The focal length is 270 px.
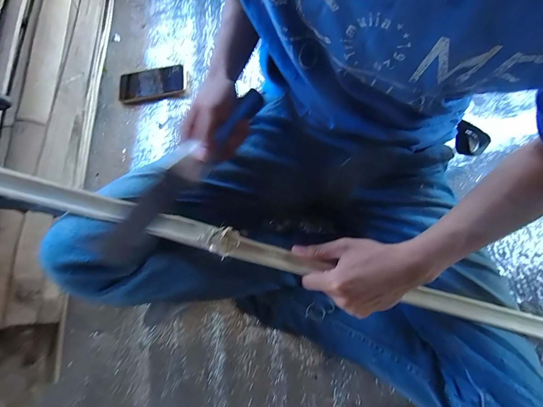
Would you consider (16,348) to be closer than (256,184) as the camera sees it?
No

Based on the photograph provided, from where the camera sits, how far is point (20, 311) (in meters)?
0.363

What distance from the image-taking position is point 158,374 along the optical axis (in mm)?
419

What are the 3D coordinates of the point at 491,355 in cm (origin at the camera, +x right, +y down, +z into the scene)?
(24.9, 17.2, 30.2)

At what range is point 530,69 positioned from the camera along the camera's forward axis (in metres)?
0.204

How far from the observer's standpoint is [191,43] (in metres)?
0.621

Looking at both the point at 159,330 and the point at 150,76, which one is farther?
the point at 150,76

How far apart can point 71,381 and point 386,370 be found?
1.543ft

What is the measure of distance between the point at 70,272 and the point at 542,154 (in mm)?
509

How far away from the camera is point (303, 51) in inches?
10.40

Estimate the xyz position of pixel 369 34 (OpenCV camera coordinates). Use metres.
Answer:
(0.078, -0.135, 0.213)

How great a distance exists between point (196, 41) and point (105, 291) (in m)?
0.580

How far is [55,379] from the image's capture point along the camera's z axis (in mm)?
401

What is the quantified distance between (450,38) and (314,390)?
468 mm

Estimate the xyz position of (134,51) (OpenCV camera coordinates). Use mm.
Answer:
(-317, -352, 617)

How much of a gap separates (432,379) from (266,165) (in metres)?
0.336

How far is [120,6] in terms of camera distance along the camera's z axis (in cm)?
65.2

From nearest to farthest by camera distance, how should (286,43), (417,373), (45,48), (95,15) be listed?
(286,43) → (417,373) → (45,48) → (95,15)

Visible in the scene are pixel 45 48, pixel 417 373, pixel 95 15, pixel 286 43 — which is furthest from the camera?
pixel 95 15

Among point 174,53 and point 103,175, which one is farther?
point 174,53

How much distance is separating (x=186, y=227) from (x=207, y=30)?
55.3 cm

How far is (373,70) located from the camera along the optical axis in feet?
0.792

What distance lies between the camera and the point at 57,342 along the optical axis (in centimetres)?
41.6
